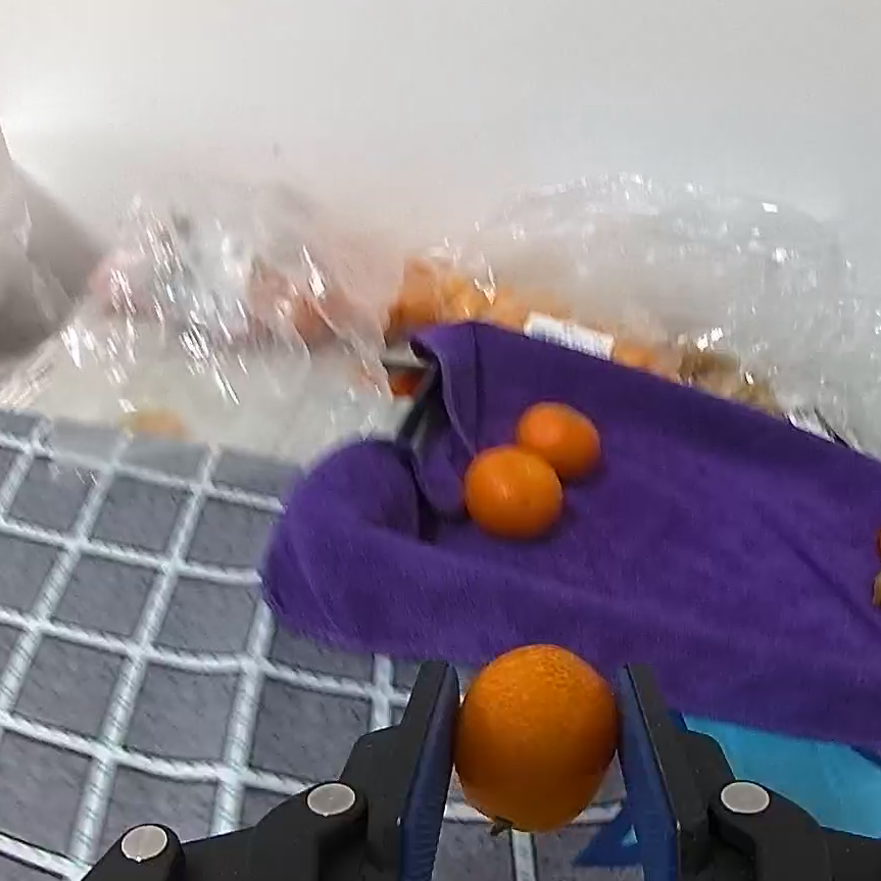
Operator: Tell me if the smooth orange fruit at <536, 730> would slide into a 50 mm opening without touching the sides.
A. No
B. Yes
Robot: B
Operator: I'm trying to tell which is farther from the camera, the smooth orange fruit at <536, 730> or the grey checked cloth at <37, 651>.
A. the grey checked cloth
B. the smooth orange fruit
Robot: A
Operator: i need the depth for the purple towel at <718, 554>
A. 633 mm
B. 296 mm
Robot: B
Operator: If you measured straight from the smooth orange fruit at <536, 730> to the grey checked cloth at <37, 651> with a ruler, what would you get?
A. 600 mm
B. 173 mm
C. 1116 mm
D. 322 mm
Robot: B
